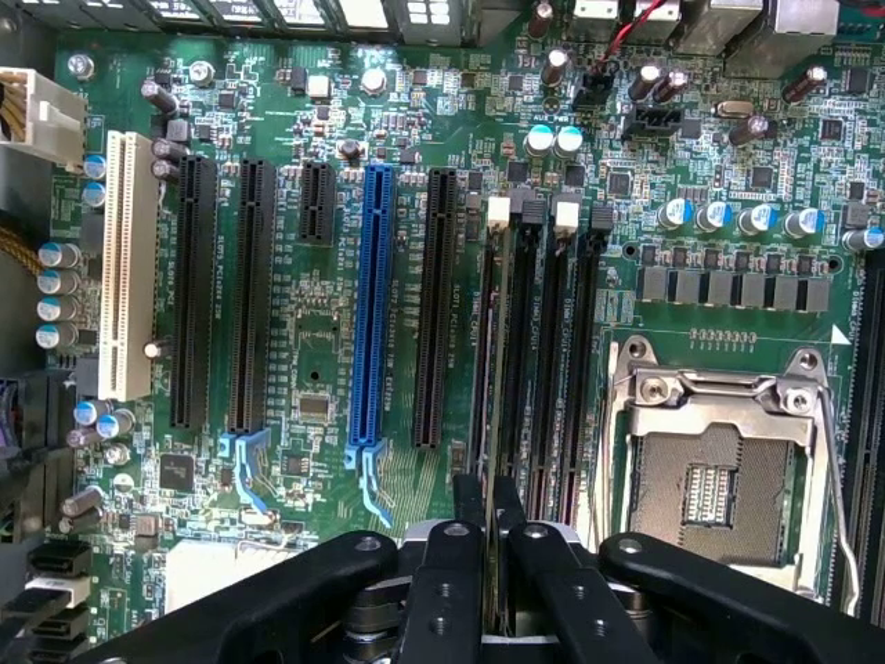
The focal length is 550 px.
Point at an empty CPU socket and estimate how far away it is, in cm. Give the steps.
Pixel: (705, 476)
Opposite edges: (606, 445), (826, 461)
Size in pixels = sqrt((826 - 606)^2 + (461 - 445)^2) = 221 px
Actual size: about 7.3 cm
Distance from the camera = focal length * actual size / size in pixels = 550 * 7.3 / 221 = 18.2 cm
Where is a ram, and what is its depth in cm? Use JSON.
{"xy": [497, 358], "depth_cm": 18.0}
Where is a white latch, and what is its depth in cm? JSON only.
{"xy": [499, 210], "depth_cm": 16.1}
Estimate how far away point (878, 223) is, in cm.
17.6
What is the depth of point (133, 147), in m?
0.17
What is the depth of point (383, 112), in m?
0.18
